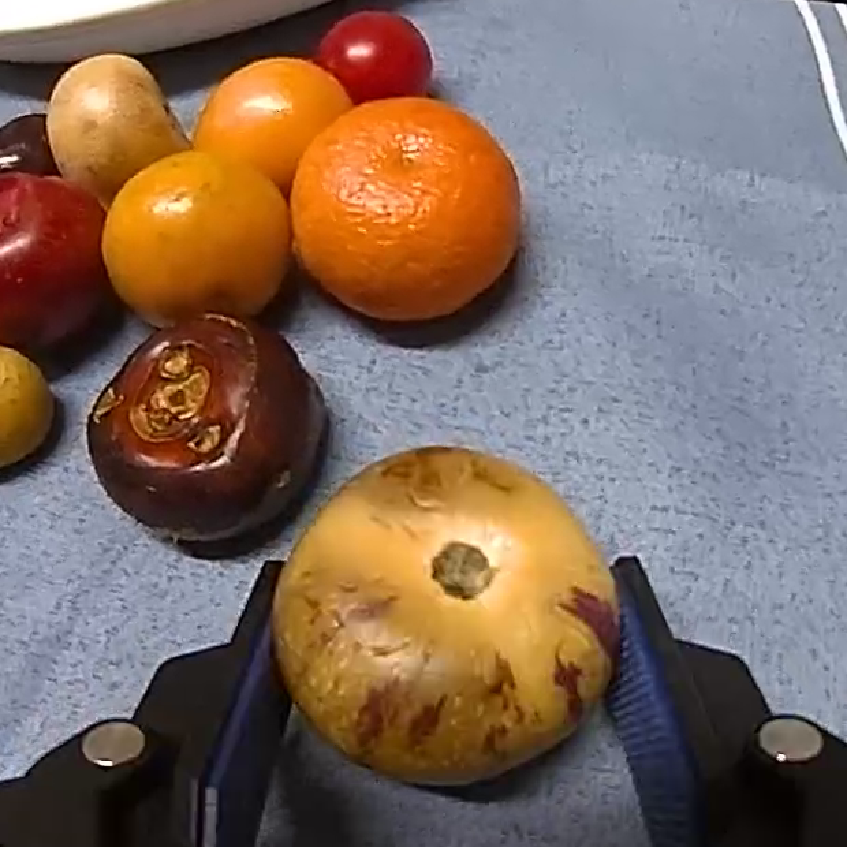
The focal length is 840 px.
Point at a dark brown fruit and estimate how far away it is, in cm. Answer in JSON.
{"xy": [204, 426], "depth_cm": 13.1}
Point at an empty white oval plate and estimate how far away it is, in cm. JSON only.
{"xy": [141, 23], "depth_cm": 20.8}
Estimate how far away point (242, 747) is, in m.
0.082
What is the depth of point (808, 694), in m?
0.113
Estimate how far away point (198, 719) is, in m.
0.081
